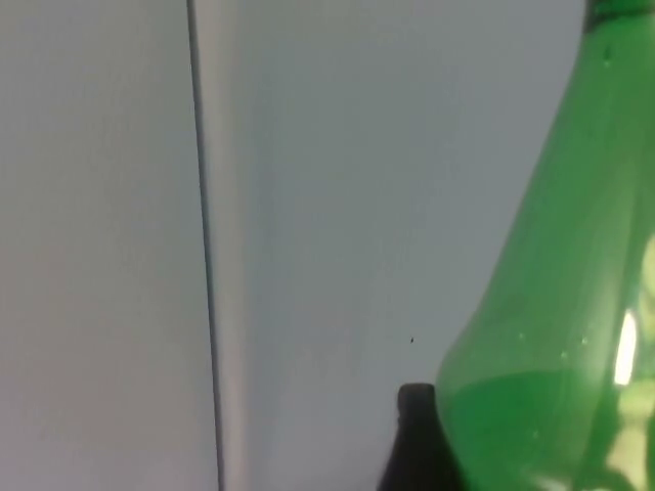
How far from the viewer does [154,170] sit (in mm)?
219

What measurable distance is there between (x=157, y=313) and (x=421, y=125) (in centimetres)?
14.0

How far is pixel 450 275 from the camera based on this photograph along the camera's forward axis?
32.5 cm

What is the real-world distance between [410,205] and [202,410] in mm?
131

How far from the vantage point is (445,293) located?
32.7 cm

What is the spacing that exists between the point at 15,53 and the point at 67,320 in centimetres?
8.8

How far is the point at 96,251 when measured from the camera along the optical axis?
8.52 inches

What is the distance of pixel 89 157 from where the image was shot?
8.10 inches

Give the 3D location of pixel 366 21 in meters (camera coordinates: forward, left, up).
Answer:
(0.248, -0.014, 0.092)

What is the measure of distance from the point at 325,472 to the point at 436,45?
212 millimetres

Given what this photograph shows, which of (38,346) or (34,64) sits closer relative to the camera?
(34,64)

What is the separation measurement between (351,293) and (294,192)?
2.41 inches

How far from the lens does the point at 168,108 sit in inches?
8.47

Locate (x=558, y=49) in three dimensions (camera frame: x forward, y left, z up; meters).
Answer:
(0.300, -0.107, 0.098)

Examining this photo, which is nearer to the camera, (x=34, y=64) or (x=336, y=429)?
(x=34, y=64)

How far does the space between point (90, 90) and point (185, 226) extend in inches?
2.25

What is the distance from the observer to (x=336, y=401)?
0.307 metres

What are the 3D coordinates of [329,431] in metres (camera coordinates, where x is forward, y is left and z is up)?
(0.311, 0.001, -0.086)

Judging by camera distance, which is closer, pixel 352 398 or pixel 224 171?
pixel 224 171

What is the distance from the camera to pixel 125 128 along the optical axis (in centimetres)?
20.9

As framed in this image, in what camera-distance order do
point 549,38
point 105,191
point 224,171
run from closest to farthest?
1. point 105,191
2. point 224,171
3. point 549,38

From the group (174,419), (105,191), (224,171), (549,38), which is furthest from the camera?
(549,38)

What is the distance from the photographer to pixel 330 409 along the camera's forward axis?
12.07 inches
